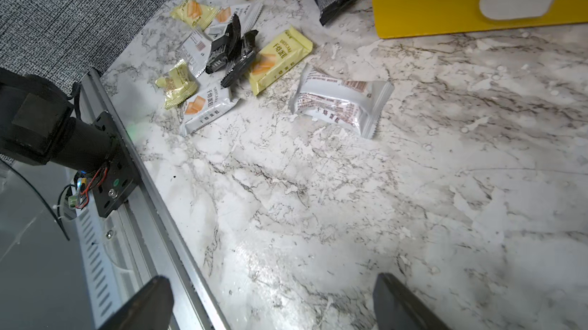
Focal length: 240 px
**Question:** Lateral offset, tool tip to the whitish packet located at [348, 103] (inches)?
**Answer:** 2.6 right

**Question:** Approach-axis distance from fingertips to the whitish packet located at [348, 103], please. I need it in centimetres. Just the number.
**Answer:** 14.5

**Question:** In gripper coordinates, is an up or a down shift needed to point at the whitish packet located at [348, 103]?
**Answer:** up

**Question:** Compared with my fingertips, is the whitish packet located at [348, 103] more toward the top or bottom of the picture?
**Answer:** top

